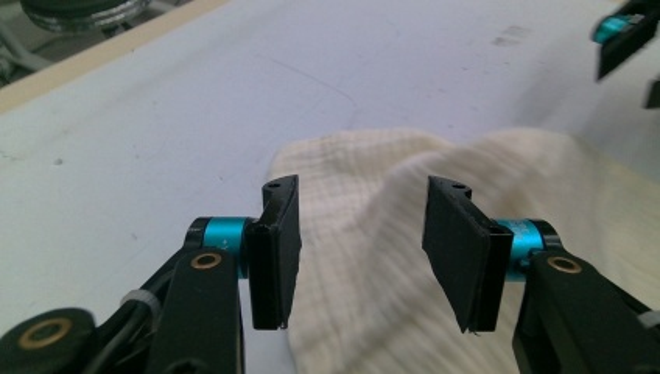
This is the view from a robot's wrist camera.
- Depth to the spot at pixel 548,345, please.
a. 6.8 cm
b. 11.1 cm
- a
- The spot at pixel 186,28 to the spot at pixel 210,47, how far?
a. 5.2 cm
b. 7.8 cm
c. 11.8 cm
d. 17.8 cm
- a
- What's the z-distance of the spot at pixel 388,116 from the camera?
a. 15.0 cm
b. 4.4 cm
c. 8.1 cm
d. 27.6 cm
- d
- Depth estimate for the spot at pixel 310,298, please.
a. 18.8 cm
b. 32.8 cm
- a
- Find the real distance, not the image one, between the spot at pixel 548,345 and the spot at pixel 83,114.
a. 34.6 cm
b. 21.0 cm
- a
- What distance is the spot at pixel 162,220 from the camera at?
a. 9.3 cm
b. 14.3 cm
c. 22.0 cm
d. 33.9 cm
- c
- Distance of the spot at pixel 162,220 relative to the spot at pixel 388,116?
a. 18.5 cm
b. 40.1 cm
c. 8.5 cm
- a
